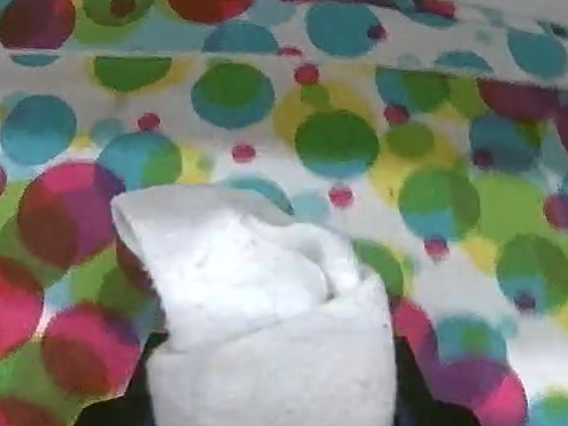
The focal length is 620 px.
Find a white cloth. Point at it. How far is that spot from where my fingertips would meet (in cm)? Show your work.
Where the fingertips would meet: at (275, 346), depth ≈ 13.1 cm
White cloth: at (272, 382), depth ≈ 8.5 cm
Forward = object depth − fingertip depth = 8.5 − 13.1 = -4.6 cm
Right of the fingertips ≈ 0.0 cm
Down from the fingertips ≈ -0.7 cm
Straight-line distance = √(forward² + right² + down²) = √((-4.6)² + 0.0² + (-0.7)²) = 4.7 cm
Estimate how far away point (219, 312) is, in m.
0.09
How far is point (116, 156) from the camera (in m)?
0.17
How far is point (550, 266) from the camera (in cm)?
16.1
